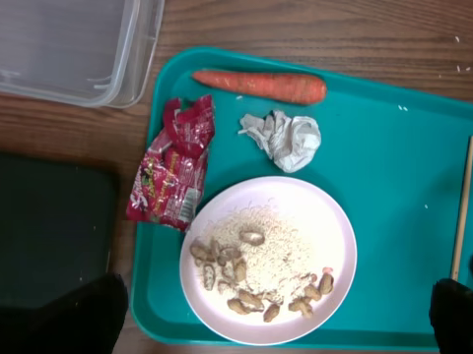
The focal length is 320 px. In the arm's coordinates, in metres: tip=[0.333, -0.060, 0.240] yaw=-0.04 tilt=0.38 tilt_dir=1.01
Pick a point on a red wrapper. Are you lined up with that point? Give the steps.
Red wrapper: at (168, 190)
Going straight down, the gripper lands at: (231, 180)
Error right in the picture: about -0.061 m
Error up in the picture: about -0.005 m
Picture right, in the arm's axes = (cos(yaw), sin(yaw)) = (cos(-0.04), sin(-0.04)) = (0.999, -0.040)
Picture up, in the arm's axes = (-sin(yaw), cos(yaw)) = (0.040, 0.999)
Move = error right * picture right + error up * picture up = -0.061 * (0.999, -0.040) + (-0.005) * (0.040, 0.999) = (-0.061, -0.003) m
Target = tip + move = (0.333, -0.060) + (-0.061, -0.003) = (0.272, -0.063) m
Distance to move = sqrt((-0.061)^2 + (-0.003)^2) = 0.061 m
Lined up (within 0.02 m)? 0.061 >= 0.02, so no
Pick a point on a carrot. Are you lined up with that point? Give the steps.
Carrot: at (300, 88)
Going straight down, the gripper lands at: (231, 180)
Error right in the picture: about 0.062 m
Error up in the picture: about 0.092 m
Picture right, in the arm's axes = (cos(yaw), sin(yaw)) = (cos(-0.04), sin(-0.04)) = (0.999, -0.040)
Picture up, in the arm's axes = (-sin(yaw), cos(yaw)) = (0.040, 0.999)
Move = error right * picture right + error up * picture up = 0.062 * (0.999, -0.040) + 0.092 * (0.040, 0.999) = (0.066, 0.089) m
Target = tip + move = (0.333, -0.060) + (0.066, 0.089) = (0.399, 0.029) m
Distance to move = sqrt(0.066^2 + 0.089^2) = 0.111 m
Lined up (within 0.02 m)? 0.111 >= 0.02, so no
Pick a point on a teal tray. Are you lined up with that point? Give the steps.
Teal tray: at (387, 166)
Going straight down, the gripper lands at: (231, 180)
Error right in the picture: about 0.176 m
Error up in the picture: about 0.014 m
Picture right, in the arm's axes = (cos(yaw), sin(yaw)) = (cos(-0.04), sin(-0.04)) = (0.999, -0.040)
Picture up, in the arm's axes = (-sin(yaw), cos(yaw)) = (0.040, 0.999)
Move = error right * picture right + error up * picture up = 0.176 * (0.999, -0.040) + 0.014 * (0.040, 0.999) = (0.176, 0.007) m
Target = tip + move = (0.333, -0.060) + (0.176, 0.007) = (0.509, -0.053) m
Distance to move = sqrt(0.176^2 + 0.007^2) = 0.176 m
Lined up (within 0.02 m)? 0.176 >= 0.02, so no
